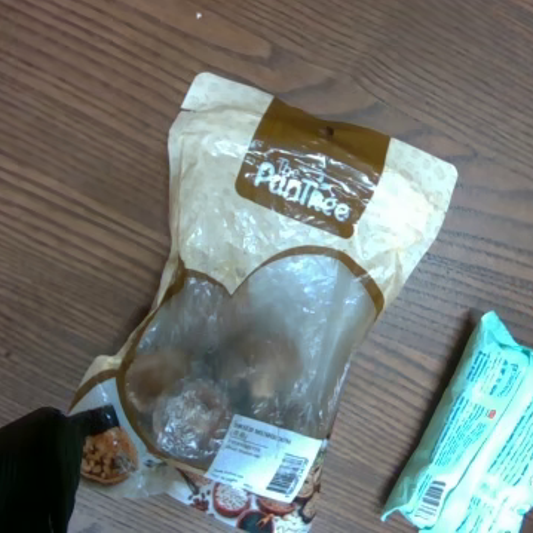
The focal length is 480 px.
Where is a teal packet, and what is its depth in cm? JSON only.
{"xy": [466, 490], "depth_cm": 26.3}
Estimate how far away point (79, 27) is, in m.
0.26
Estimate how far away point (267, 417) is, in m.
0.24
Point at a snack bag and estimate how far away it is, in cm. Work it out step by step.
Location: (311, 199)
Opposite edges: (188, 503), (326, 122)
Apparent size = sqrt((326 - 188)^2 + (503 - 122)^2) = 405 px
True size ≈ 20.8 cm
Depth = focal length * true size / apparent size = 480 * 20.8 / 405 = 24.7 cm
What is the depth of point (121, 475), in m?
0.23
